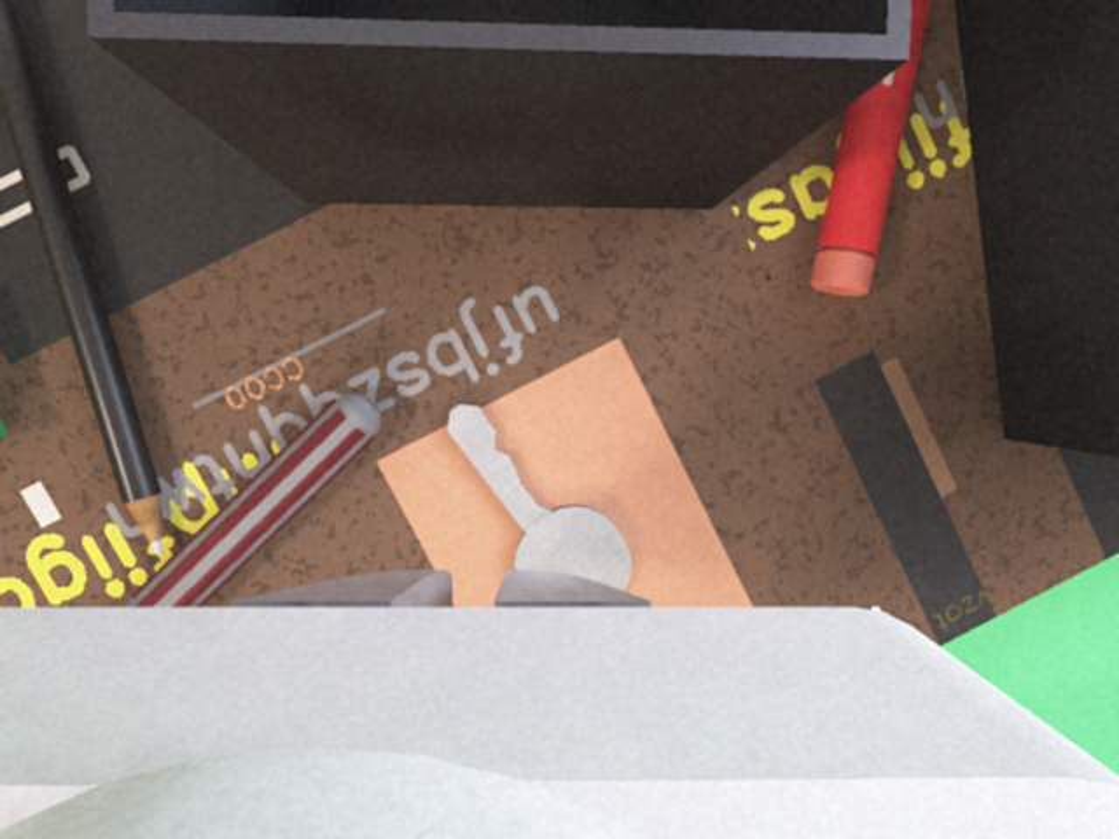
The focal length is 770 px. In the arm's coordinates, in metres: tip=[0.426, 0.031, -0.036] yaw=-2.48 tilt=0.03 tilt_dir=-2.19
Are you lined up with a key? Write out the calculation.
Key: pixel (544, 528)
Where the gripper would land: (487, 551)
Gap right in the image ≈ 0.014 m
Gap up in the image ≈ 0.007 m
Image right, in the arm's axes = (cos(yaw), sin(yaw)) = (cos(-2.48), sin(-2.48)) = (-0.789, -0.614)
Image up, in the arm's axes = (-sin(yaw), cos(yaw)) = (0.614, -0.789)
Move = gap right * image right + gap up * image up = 0.014 * (-0.789, -0.614) + 0.007 * (0.614, -0.789) = (-0.007, -0.014) m
Target = tip + move = (0.426, 0.031) + (-0.007, -0.014) = (0.419, 0.017) m
Distance to move = sqrt((-0.007)^2 + (-0.014)^2) = 0.016 m
Lined up (within 0.02 m)? 0.016 < 0.02, so yes
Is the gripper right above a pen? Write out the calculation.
Pen: pixel (76, 280)
Where the gripper would land: (487, 551)
Gap right in the image ≈ -0.086 m
Gap up in the image ≈ 0.062 m
Image right, in the arm's axes = (cos(yaw), sin(yaw)) = (cos(-2.48), sin(-2.48)) = (-0.789, -0.614)
Image up, in the arm's axes = (-sin(yaw), cos(yaw)) = (0.614, -0.789)
Move = gap right * image right + gap up * image up = -0.086 * (-0.789, -0.614) + 0.062 * (0.614, -0.789) = (0.106, 0.004) m
Target = tip + move = (0.426, 0.031) + (0.106, 0.004) = (0.532, 0.035) m
Distance to move = sqrt(0.106^2 + 0.004^2) = 0.106 m
Lined up (within 0.02 m)? 0.106 >= 0.02, so no
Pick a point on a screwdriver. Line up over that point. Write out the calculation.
Screwdriver: pixel (263, 506)
Where the gripper would land: (487, 551)
Gap right in the image ≈ -0.047 m
Gap up in the image ≈ 0.014 m
Image right, in the arm's axes = (cos(yaw), sin(yaw)) = (cos(-2.48), sin(-2.48)) = (-0.789, -0.614)
Image up, in the arm's axes = (-sin(yaw), cos(yaw)) = (0.614, -0.789)
Move = gap right * image right + gap up * image up = -0.047 * (-0.789, -0.614) + 0.014 * (0.614, -0.789) = (0.046, 0.018) m
Target = tip + move = (0.426, 0.031) + (0.046, 0.018) = (0.472, 0.049) m
Distance to move = sqrt(0.046^2 + 0.018^2) = 0.049 m
Lined up to begin with (within 0.02 m)? 0.049 >= 0.02, so no
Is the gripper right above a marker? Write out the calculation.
Marker: pixel (866, 175)
Where the gripper would land: (487, 551)
Gap right in the image ≈ 0.083 m
Gap up in the image ≈ 0.086 m
Image right, in the arm's axes = (cos(yaw), sin(yaw)) = (cos(-2.48), sin(-2.48)) = (-0.789, -0.614)
Image up, in the arm's axes = (-sin(yaw), cos(yaw)) = (0.614, -0.789)
Move = gap right * image right + gap up * image up = 0.083 * (-0.789, -0.614) + 0.086 * (0.614, -0.789) = (-0.013, -0.119) m
Target = tip + move = (0.426, 0.031) + (-0.013, -0.119) = (0.413, -0.088) m
Distance to move = sqrt((-0.013)^2 + (-0.119)^2) = 0.120 m
Lined up (within 0.02 m)? 0.120 >= 0.02, so no
